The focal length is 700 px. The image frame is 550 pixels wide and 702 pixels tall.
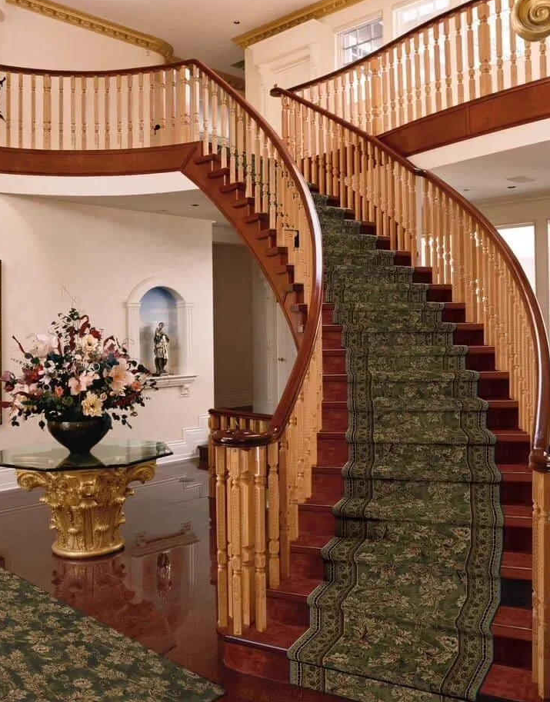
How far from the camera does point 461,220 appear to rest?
595 cm

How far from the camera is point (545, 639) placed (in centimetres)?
289

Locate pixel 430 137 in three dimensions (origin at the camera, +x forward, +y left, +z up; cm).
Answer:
(670, -151, 207)

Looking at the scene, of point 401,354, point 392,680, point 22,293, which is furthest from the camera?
point 22,293

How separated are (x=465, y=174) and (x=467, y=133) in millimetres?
687

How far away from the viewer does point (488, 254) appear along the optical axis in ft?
18.3

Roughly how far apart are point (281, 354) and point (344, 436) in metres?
6.62

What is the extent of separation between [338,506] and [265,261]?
290 centimetres

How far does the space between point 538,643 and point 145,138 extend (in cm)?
867

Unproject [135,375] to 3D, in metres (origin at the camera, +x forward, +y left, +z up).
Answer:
(5.56, 1.10, -0.19)

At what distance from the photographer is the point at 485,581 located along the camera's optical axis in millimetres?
3409

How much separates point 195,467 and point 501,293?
4.82 meters

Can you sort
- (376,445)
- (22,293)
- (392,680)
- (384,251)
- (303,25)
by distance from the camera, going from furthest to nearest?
(303,25) → (22,293) → (384,251) → (376,445) → (392,680)

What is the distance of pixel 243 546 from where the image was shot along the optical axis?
11.3 ft

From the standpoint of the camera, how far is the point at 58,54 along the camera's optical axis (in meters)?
10.2

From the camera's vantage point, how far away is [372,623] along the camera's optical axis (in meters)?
3.31

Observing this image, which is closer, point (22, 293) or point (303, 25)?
point (22, 293)

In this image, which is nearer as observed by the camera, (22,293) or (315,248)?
(315,248)

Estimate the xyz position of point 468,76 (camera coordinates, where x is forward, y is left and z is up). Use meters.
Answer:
(6.48, -1.82, 2.58)

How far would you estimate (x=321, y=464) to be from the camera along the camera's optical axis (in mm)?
4405

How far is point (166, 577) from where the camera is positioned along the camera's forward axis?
4768 mm

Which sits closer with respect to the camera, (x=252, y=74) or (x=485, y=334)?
(x=485, y=334)

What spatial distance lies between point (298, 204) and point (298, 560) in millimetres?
3079
